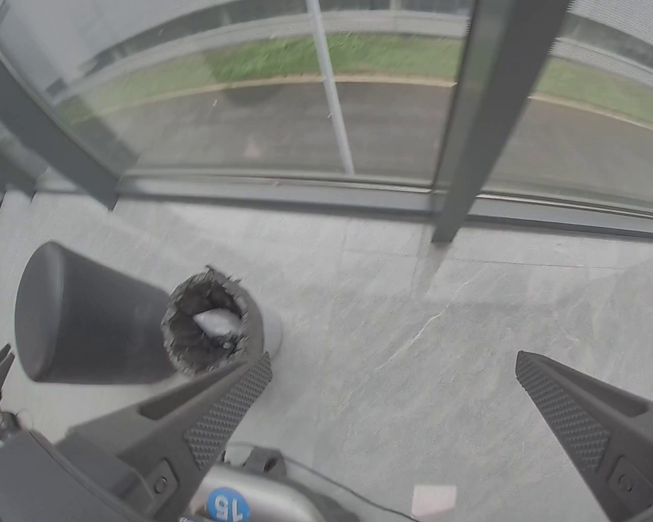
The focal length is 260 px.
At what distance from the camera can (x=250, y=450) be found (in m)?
0.702

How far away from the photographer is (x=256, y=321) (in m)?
0.552

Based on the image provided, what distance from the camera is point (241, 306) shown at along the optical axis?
1.849 ft

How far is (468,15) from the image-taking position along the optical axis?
25.5 centimetres
